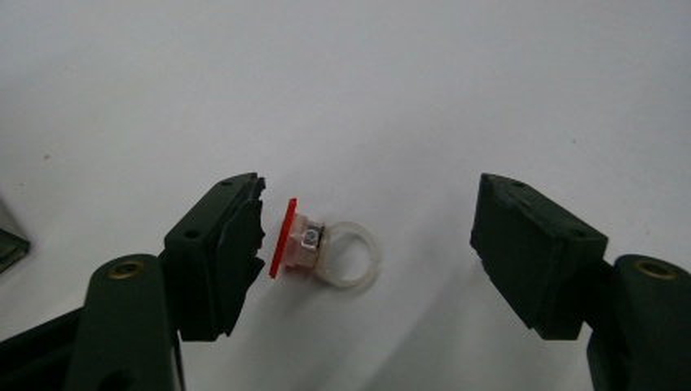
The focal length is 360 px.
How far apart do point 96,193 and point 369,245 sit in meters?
0.11

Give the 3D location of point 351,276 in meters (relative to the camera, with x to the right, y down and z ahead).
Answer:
(0.002, 0.026, 0.115)

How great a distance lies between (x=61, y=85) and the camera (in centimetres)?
17.0

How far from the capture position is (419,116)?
0.15 meters

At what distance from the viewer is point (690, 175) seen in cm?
12.6

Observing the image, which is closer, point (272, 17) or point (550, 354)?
point (550, 354)

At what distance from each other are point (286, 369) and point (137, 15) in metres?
0.20

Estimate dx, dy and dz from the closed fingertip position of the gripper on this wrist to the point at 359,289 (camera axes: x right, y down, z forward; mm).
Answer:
(-6, 28, 1)

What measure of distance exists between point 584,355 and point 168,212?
143mm

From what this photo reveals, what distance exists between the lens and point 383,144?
0.14 m

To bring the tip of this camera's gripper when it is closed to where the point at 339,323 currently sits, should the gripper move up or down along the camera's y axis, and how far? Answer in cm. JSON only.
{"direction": "down", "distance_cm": 3.7}

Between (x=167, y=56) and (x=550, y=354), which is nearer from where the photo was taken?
(x=550, y=354)

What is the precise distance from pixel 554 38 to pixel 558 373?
14.8 cm

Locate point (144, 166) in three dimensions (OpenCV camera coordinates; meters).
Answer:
(-0.082, -0.012, 0.143)

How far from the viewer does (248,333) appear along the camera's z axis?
108 mm

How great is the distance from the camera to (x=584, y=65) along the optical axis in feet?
0.51

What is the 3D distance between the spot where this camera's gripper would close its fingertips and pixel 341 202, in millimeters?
21

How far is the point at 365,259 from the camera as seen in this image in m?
0.12

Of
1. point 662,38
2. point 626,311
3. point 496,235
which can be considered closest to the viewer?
point 626,311

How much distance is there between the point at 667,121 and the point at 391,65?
0.370 ft

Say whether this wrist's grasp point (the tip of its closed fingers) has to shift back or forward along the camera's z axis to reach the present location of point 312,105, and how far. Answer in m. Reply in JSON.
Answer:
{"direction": "forward", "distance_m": 0.043}

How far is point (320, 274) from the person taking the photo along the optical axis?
4.55 inches

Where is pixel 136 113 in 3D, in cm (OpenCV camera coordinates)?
(-9.4, -3.7, 15.8)

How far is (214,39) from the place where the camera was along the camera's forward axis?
0.18m

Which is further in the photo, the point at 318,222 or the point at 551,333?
the point at 318,222

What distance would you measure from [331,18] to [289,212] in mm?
126

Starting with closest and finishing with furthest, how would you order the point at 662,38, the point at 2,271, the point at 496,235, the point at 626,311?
the point at 626,311 < the point at 496,235 < the point at 2,271 < the point at 662,38
